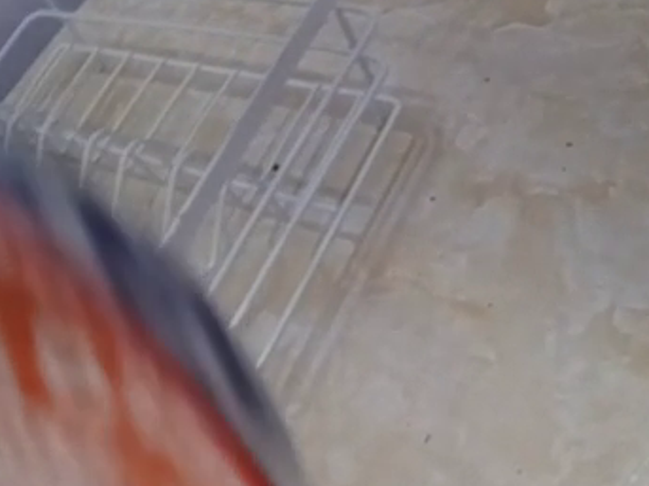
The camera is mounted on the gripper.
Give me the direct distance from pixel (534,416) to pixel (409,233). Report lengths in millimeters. About 110 mm
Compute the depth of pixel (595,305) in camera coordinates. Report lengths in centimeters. About 37.4 cm
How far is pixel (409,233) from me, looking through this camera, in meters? About 0.436 m
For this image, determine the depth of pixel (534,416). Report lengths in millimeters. About 363 mm
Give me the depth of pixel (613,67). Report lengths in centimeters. About 42.7 cm
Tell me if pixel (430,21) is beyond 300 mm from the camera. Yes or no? Yes
